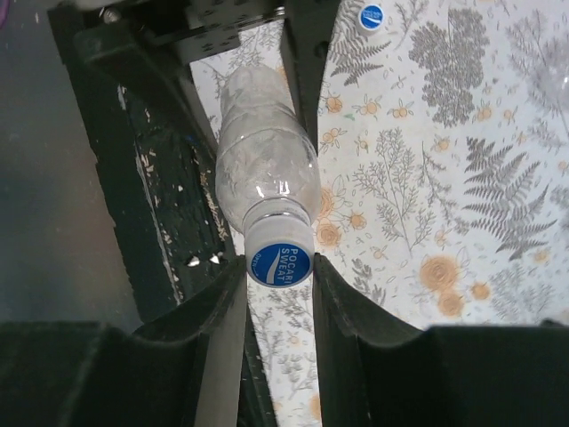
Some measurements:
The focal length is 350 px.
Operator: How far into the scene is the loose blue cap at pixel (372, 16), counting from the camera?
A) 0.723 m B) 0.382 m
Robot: B
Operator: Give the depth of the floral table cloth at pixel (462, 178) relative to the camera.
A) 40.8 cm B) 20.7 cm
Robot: A
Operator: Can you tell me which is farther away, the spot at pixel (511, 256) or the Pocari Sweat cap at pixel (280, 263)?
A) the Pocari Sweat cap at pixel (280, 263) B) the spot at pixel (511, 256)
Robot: B
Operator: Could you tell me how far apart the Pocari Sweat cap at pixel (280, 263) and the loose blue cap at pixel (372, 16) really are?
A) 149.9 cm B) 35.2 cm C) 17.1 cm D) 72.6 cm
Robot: B
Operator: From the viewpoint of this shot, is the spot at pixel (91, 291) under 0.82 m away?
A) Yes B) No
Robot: A
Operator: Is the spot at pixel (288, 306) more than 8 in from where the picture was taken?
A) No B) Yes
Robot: B
